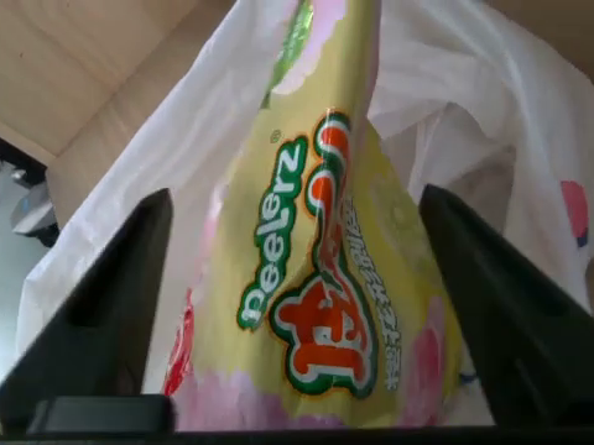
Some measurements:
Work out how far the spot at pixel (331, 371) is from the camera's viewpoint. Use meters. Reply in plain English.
The spot at pixel (331, 371) has a depth from the camera of 0.094 m.

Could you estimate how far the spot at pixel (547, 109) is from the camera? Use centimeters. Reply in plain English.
The depth of the spot at pixel (547, 109) is 11.4 cm.

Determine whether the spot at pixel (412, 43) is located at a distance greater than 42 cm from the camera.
No

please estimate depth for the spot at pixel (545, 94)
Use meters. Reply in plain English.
The spot at pixel (545, 94) lies at roughly 0.115 m from the camera.

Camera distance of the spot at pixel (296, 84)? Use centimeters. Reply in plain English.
The estimated depth of the spot at pixel (296, 84) from the camera is 11.5 cm.

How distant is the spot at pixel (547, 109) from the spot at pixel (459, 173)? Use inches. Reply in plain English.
The distance of the spot at pixel (459, 173) from the spot at pixel (547, 109) is about 4.7 in.

